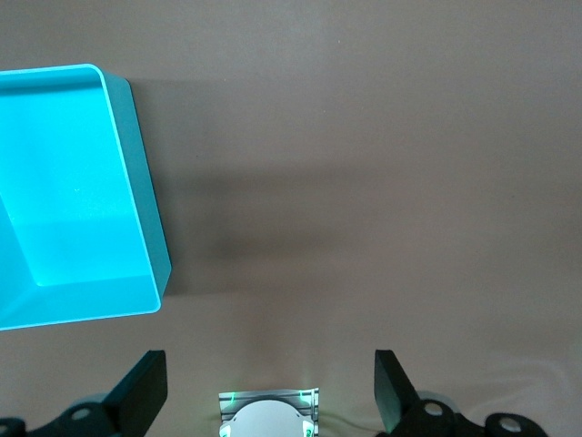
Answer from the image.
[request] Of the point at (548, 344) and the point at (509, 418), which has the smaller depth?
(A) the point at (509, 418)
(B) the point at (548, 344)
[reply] A
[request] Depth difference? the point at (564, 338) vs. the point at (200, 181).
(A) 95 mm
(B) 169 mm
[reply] B
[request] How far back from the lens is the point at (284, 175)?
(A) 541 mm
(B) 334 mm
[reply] A
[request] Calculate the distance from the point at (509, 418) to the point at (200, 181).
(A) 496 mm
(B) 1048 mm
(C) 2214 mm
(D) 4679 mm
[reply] A
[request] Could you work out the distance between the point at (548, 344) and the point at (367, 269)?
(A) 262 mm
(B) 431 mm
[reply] B
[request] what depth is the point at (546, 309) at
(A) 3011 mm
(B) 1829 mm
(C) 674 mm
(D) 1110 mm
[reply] C
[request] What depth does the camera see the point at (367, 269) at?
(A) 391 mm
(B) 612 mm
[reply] B
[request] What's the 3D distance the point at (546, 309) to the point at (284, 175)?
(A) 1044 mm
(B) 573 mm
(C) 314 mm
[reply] B
